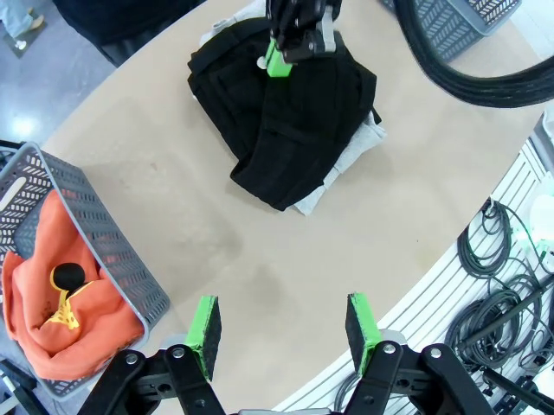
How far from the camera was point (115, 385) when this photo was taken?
0.08 metres

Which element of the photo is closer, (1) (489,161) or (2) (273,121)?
(2) (273,121)

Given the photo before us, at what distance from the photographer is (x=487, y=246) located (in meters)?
0.60

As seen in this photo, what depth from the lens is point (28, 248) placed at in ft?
1.40

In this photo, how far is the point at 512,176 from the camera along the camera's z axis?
2.018ft

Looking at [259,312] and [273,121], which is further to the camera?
[259,312]

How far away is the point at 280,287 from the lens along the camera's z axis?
445 mm

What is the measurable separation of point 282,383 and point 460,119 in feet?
1.75

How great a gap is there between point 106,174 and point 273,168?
0.928 ft

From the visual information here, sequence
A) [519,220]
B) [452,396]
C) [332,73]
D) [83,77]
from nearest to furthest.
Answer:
[452,396]
[332,73]
[519,220]
[83,77]

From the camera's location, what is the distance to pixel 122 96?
0.45 metres

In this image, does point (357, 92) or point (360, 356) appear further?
point (357, 92)

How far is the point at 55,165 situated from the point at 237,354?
38.3cm

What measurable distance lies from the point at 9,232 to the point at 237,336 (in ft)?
1.46

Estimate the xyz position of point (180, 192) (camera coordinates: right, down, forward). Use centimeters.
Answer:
(-14.0, -2.5, 44.6)

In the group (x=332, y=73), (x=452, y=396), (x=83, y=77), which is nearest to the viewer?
(x=452, y=396)

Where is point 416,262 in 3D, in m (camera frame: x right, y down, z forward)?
(0.223, 0.084, 0.455)

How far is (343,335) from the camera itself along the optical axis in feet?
1.46

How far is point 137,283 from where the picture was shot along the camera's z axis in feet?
1.24

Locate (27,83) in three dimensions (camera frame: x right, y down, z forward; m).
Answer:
(-1.452, -0.736, 1.304)

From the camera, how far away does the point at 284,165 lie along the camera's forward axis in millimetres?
342

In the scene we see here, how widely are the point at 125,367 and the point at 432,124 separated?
1.737 ft

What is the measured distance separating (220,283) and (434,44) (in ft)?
1.79
